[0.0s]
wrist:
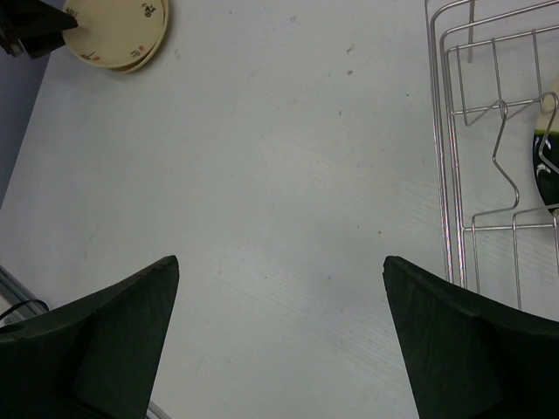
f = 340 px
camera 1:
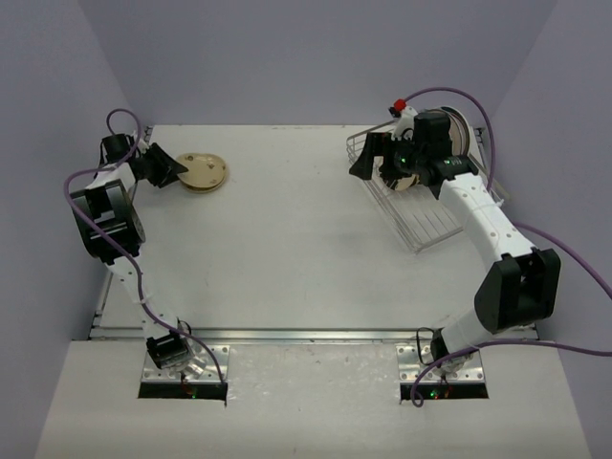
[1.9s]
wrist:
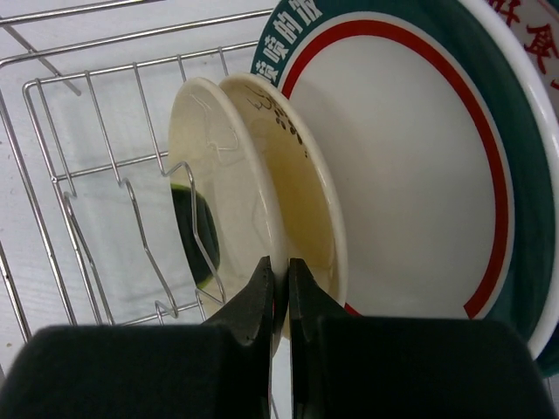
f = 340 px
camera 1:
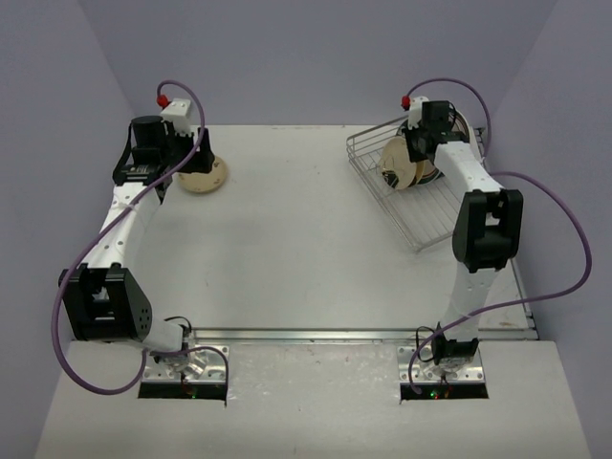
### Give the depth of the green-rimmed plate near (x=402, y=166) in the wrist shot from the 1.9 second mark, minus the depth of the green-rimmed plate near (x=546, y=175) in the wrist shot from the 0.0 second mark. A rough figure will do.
-14 cm

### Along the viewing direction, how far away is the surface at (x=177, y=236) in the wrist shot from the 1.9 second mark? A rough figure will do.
26 cm

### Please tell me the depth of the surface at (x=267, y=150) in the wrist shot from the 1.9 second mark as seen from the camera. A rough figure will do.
18 cm

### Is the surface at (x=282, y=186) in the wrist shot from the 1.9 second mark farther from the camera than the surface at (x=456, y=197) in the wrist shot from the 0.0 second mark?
no

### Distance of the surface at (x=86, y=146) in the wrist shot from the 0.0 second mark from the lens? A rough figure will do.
56 cm

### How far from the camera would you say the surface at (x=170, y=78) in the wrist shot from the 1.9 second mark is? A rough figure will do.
25 cm

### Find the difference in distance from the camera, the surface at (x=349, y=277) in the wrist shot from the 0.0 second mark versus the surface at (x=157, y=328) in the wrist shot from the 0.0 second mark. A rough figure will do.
24 cm

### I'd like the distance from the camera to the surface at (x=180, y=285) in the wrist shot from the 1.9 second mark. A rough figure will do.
26 cm

